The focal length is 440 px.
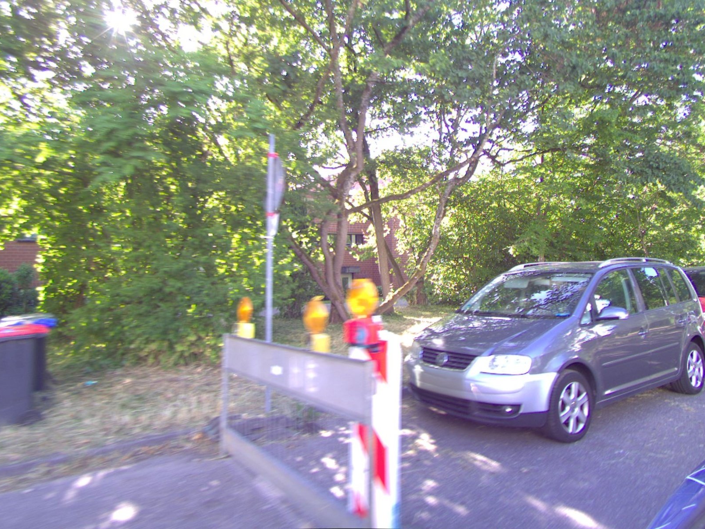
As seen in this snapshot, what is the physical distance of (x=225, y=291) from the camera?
5.84 meters

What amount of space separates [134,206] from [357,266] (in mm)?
20803

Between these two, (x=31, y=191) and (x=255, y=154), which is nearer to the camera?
(x=255, y=154)

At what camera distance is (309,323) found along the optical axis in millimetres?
10703

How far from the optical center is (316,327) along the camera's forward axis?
9.78 meters

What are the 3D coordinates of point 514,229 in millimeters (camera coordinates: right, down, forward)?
(6167, -1270, 16645)

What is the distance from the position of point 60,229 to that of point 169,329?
237 cm

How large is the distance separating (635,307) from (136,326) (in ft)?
20.2

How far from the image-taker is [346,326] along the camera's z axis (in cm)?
989

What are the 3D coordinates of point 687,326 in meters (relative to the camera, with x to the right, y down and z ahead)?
(4.00, 0.71, 5.26)

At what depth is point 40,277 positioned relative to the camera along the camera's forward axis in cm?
1002

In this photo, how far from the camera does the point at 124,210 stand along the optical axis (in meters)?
5.56

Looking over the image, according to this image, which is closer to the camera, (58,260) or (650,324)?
(650,324)

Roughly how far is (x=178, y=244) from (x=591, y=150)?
902cm

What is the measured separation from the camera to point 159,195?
5591 mm

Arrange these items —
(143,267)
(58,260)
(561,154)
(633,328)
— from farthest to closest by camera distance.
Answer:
(561,154) > (58,260) > (143,267) > (633,328)

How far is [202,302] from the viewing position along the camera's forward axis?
594 cm

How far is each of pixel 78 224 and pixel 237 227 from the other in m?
2.88

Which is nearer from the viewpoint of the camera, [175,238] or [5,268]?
[175,238]

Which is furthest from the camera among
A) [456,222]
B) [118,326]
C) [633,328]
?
[456,222]

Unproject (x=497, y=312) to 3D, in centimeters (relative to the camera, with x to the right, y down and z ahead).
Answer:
(158, 51, 478)

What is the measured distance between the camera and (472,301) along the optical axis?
5.35m

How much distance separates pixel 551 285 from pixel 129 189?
17.4 feet
